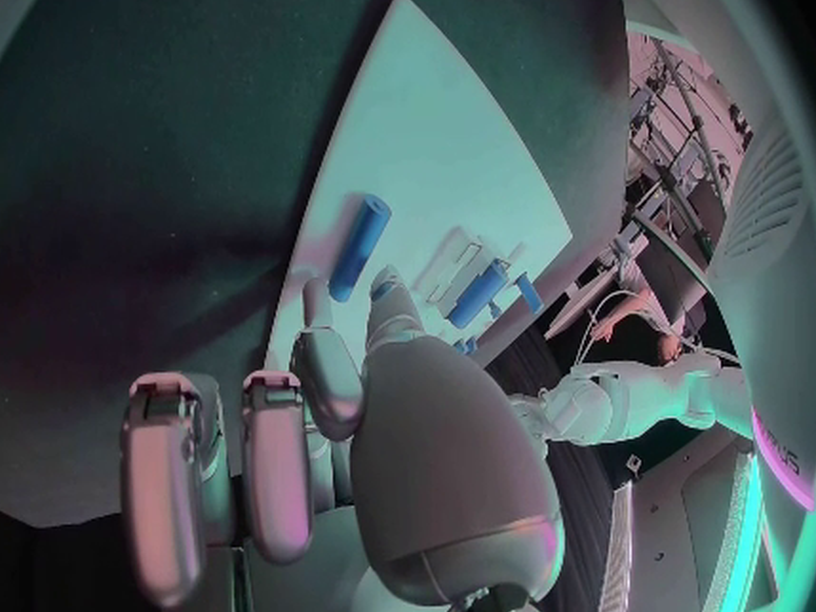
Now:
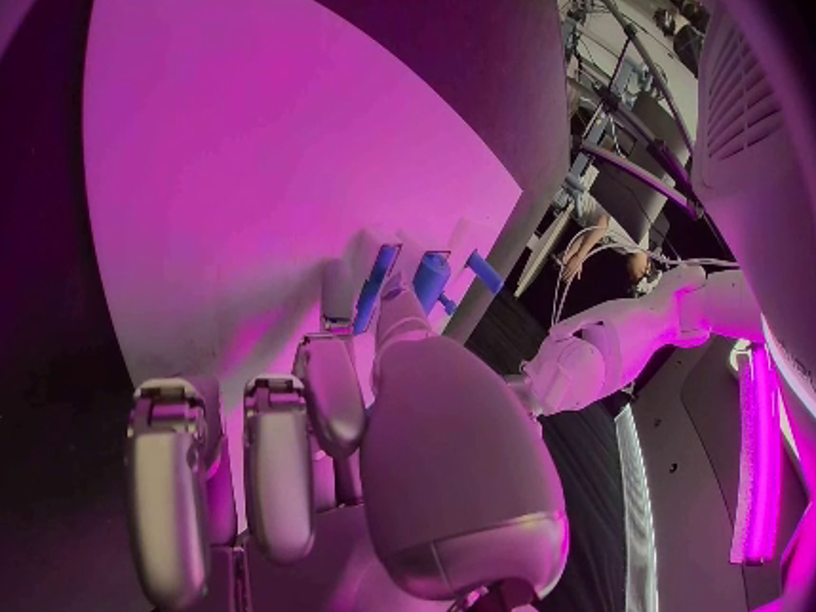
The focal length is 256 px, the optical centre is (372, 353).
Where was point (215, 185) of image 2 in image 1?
[396, 156]
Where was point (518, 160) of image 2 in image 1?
[574, 210]
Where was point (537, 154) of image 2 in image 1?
[590, 209]
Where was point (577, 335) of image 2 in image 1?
[593, 379]
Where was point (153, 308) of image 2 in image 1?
[326, 215]
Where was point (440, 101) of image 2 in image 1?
[529, 152]
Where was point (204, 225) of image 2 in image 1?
[380, 177]
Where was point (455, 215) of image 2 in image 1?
[517, 238]
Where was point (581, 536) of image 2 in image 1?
[557, 589]
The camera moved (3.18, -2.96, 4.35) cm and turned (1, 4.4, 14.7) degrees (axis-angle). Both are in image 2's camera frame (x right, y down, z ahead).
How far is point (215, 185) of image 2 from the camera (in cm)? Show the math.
Same point in image 1: (396, 156)
Lens distortion: too large to triangulate
Depth by eye ≈ 6.3 cm
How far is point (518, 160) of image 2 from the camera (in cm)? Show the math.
Same point in image 1: (574, 210)
Lens distortion: too large to triangulate
Depth by eye ≈ 21.6 cm
